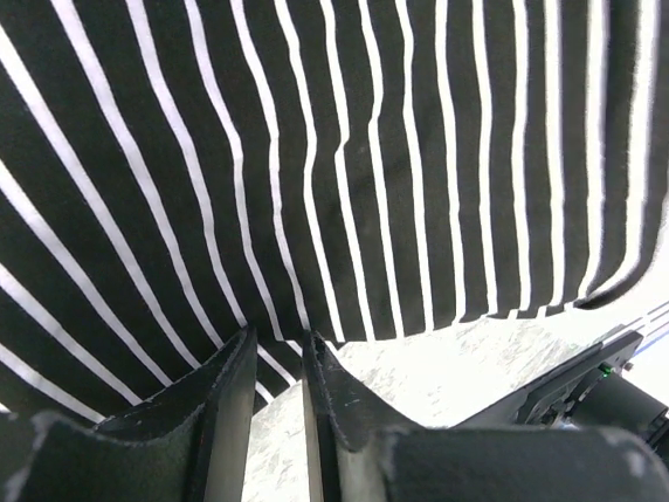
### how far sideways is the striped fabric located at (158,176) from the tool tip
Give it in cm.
2.6 centimetres to the left, roughly.

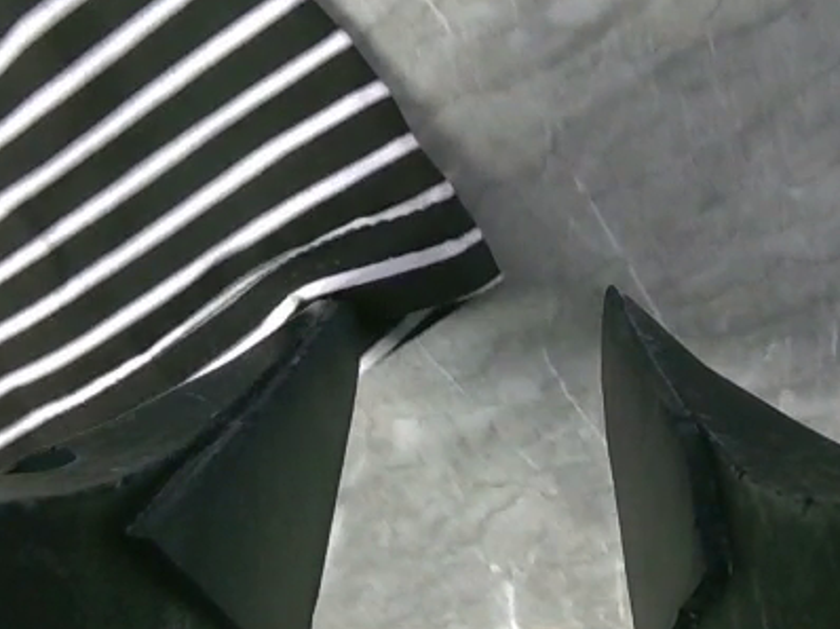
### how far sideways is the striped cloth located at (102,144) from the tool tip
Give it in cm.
6.6 centimetres to the left, roughly.

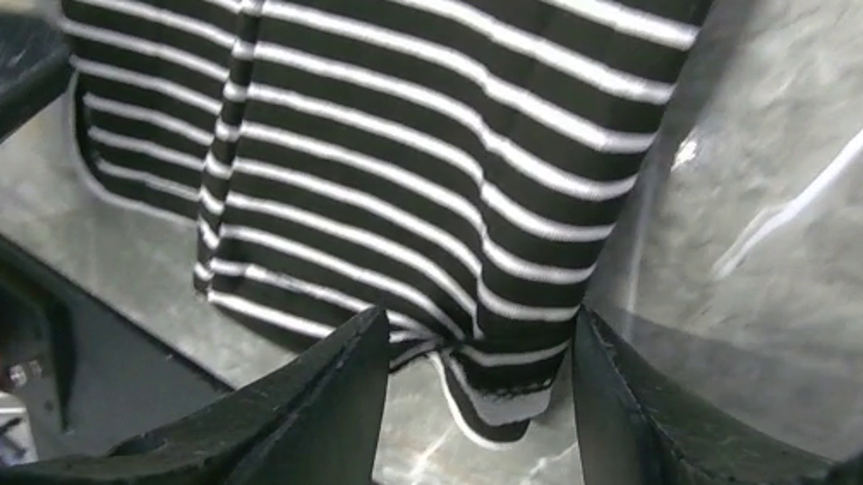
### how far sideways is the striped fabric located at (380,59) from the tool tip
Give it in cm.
2.1 centimetres to the left, roughly.

